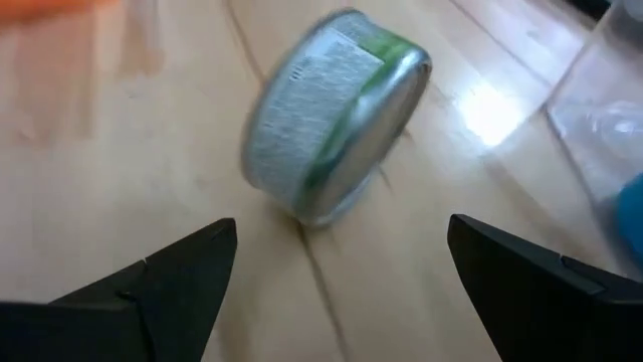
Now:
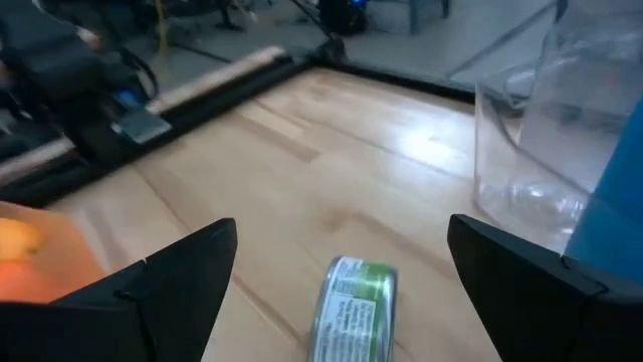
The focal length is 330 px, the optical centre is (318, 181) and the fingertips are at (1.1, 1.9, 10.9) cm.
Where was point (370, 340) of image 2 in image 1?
[351, 98]
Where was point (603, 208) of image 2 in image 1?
out of view
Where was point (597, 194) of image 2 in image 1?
out of view
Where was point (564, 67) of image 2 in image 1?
out of view
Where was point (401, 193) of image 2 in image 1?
[471, 67]
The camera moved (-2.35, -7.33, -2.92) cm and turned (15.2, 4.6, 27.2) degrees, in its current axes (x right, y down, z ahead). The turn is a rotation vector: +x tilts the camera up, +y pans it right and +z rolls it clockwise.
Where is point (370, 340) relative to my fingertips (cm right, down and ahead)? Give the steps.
In image 1: (351, 98)
Lens distortion: small
Corrected for the turn = (351, 98) rotated by (-15.2, -4.6, -27.2) degrees = (305, 185)
Parallax in y = 185 − 340 = -155 px
Pixels from centre = 185 − 181 = 4 px
Depth = (focal length × move down − pixels from centre × move ahead) / parallax = (330 × (-7.33) − 4 × (-2.92)) / (-155) = (-2418.9 − (-11.68)) / (-155) = -2407.22 / (-155) = 15.5 cm
Right of the camera = (x − centre x) × depth / focal length = (370 − 318) × 15.5 / 330 = 2.4 cm
Down from the camera = (y − centre y) × depth / focal length = (340 − 181) × 15.5 / 330 = 7.5 cm
From the fingertips = (right, down, depth) − fingertips = (2.4, 7.5, 15.5) − (1.1, 1.9, 10.9) = (1.3, 5.6, 4.6) cm
Would the fingertips close on that exact spot? no
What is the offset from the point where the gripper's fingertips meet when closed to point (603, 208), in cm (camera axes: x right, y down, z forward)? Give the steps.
In image 1: out of view, so can't triangulate
Depth ≈ 18.1 cm
Right of the camera ≈ 15.9 cm
Down from the camera ≈ 1.5 cm
From the fingertips = (right, down, depth) − fingertips = (15.9, 1.5, 18.1) − (1.1, 1.9, 10.9) = (14.8, -0.4, 7.2) cm
Would the fingertips close on that exact spot? no
